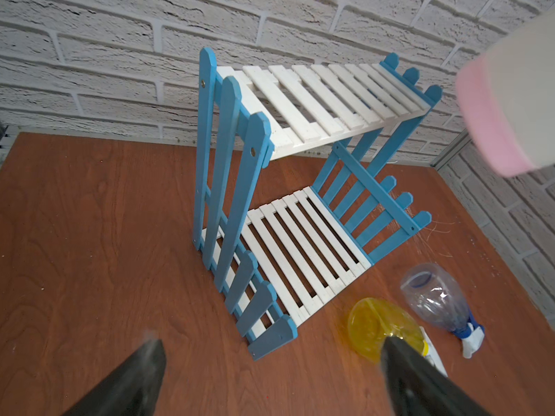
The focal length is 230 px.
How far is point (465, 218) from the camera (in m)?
0.708
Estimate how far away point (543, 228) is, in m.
0.608
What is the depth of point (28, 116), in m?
0.452
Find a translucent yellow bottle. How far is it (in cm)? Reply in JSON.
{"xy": [376, 319], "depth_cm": 35.1}
